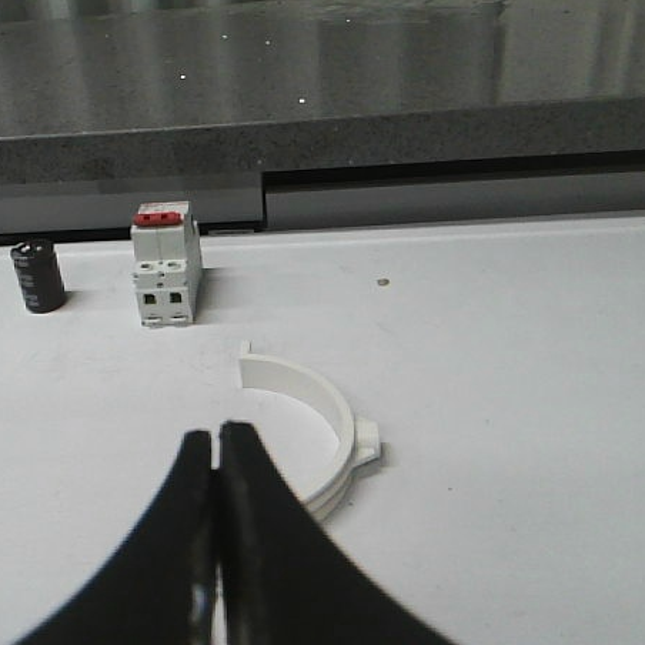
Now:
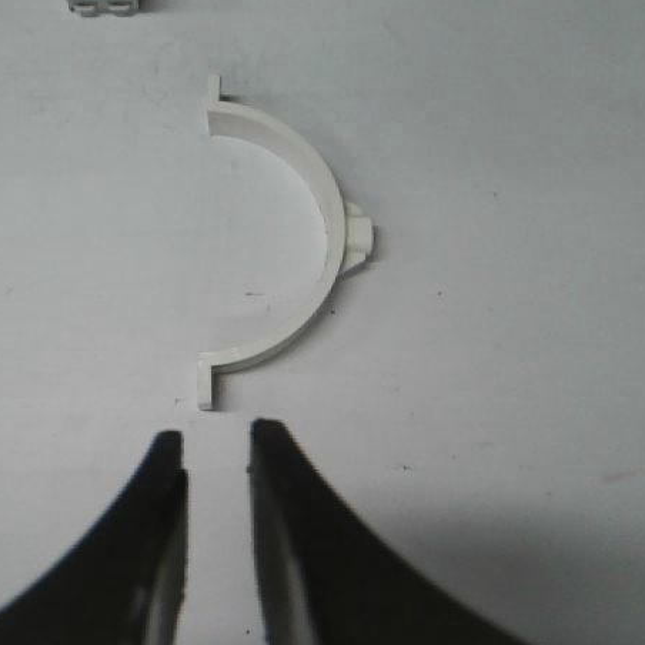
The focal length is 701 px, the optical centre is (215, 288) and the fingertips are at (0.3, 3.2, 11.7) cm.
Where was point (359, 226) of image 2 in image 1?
[367, 427]
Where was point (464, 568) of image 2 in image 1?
out of view
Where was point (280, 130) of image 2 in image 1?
[298, 368]
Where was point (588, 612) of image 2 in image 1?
out of view
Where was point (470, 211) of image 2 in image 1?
[466, 433]
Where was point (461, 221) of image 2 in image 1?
[459, 439]
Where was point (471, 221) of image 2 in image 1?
[468, 439]
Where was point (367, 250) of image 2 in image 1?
[375, 448]
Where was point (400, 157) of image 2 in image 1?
[401, 399]
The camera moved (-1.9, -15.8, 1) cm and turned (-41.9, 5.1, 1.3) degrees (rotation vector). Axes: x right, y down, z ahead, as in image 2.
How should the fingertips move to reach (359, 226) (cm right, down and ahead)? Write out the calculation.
Match in image 1: (367, 427)
Lens distortion: small
With the camera's turn undone = (367, 427) rotated by (41.9, -5.1, -1.3) degrees = (313, -130)
Shift in y = -130 - 226 = -356 px
Pixels from centre = -130 - 288 = -418 px
Depth = (focal length * move down - pixels from centre * move ahead) / shift = (701 * (-15.8) - (-418) * 1) / (-356) = (-11075.8 - (-418)) / (-356) = -10657.8 / (-356) = 29.9 cm
Right of the camera = (x - centre x) * depth / focal length = (359 - 215) * 29.9 / 701 = 6.1 cm
Down from the camera = (y - centre y) * depth / focal length = (226 - 288) * 29.9 / 701 = -2.6 cm
Offset = (right, down, depth) - fingertips = (6.1, -2.6, 29.9) - (0.3, 3.2, 11.7) = (5.8, -5.8, 18.2) cm
Is that point where the fingertips would close? no
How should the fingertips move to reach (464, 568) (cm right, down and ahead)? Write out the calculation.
Match in image 1: out of view, so can't triangulate
Depth by eye: about 27.2 cm
Right of the camera: about 9.6 cm
Down from the camera: about 10.7 cm
Offset = (right, down, depth) - fingertips = (9.6, 10.7, 27.2) - (0.3, 3.2, 11.7) = (9.3, 7.5, 15.5) cm
Is that point where the fingertips would close? no
